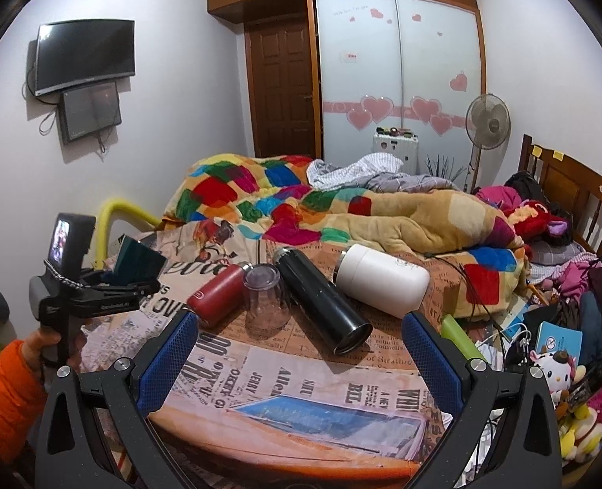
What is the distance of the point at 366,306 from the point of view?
37.2cm

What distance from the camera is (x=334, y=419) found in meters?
0.233

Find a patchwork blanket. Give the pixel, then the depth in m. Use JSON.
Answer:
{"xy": [266, 198], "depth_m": 0.960}

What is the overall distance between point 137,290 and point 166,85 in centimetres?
187.5

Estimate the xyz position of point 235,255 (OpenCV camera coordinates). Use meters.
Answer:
(-0.175, 0.029, 0.632)

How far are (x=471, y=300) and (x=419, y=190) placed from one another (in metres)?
0.405

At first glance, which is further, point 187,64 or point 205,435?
point 187,64

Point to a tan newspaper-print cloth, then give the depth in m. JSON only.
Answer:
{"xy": [305, 382], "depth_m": 0.279}

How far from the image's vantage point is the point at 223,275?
37.4cm

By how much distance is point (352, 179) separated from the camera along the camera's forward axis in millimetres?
984

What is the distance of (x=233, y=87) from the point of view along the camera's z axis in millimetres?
2278

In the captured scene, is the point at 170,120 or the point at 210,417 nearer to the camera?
the point at 210,417

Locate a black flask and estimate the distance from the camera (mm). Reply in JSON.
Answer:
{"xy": [325, 300], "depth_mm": 318}

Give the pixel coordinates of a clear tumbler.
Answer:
[266, 300]

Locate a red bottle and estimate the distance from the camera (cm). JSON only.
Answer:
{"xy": [217, 296], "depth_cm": 34.7}

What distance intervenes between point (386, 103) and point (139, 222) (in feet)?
7.001

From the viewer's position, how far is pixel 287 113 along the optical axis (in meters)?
2.531

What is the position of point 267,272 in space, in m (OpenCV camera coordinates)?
(-0.047, 0.040, 0.343)

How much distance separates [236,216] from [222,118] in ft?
6.432

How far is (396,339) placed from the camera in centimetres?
31.6

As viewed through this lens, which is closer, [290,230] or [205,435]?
[205,435]

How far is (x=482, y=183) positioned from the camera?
5.552ft

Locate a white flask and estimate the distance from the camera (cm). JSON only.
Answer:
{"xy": [384, 278], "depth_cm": 32.2}
